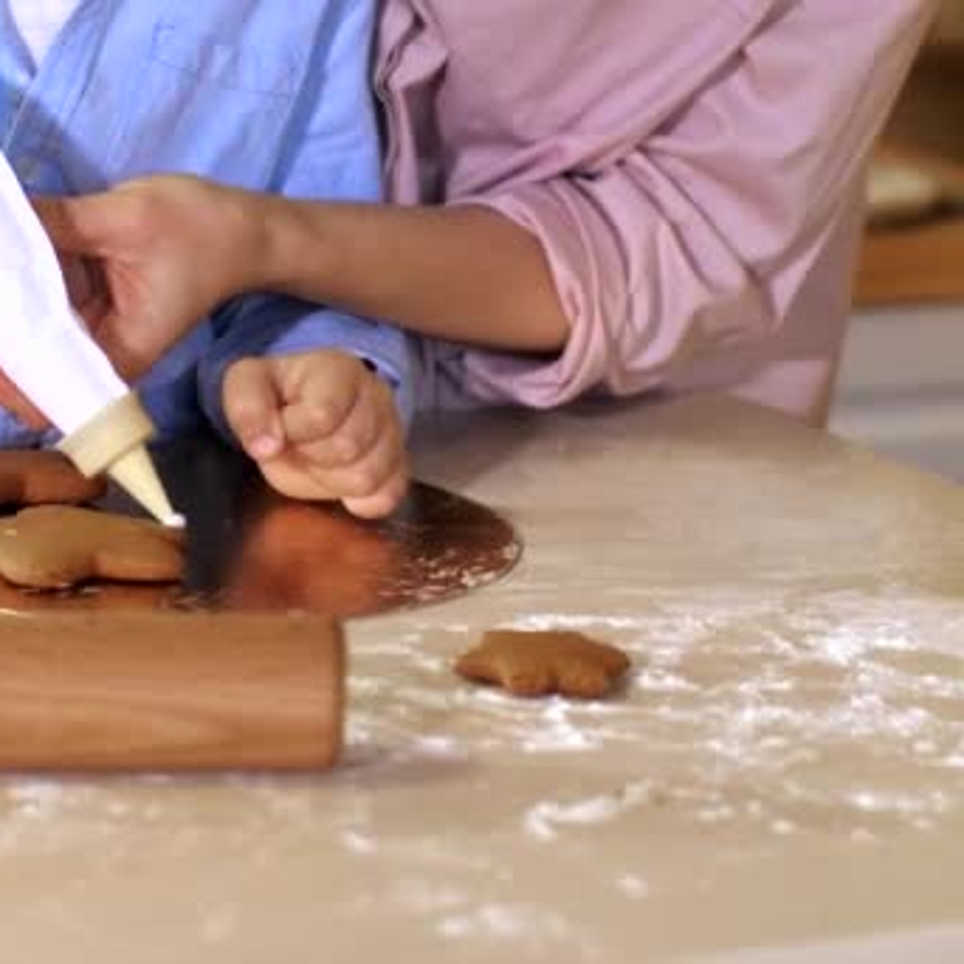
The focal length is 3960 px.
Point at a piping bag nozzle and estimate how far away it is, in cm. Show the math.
Position in the image: (122, 455)
Opposite edges: (94, 415), (176, 525)
Span in pixels = sqrt((176 - 94)**2 + (525 - 415)**2) = 137 px
Real span ~ 4.8 cm
Depth = focal length * real span / span in pixels = 3960 * 4.8 / 137 = 138.7 cm
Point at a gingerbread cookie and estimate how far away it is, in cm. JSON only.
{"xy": [69, 548], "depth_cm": 137.6}
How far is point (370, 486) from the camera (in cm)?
148.0
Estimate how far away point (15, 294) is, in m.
1.392
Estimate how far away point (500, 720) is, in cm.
126.9
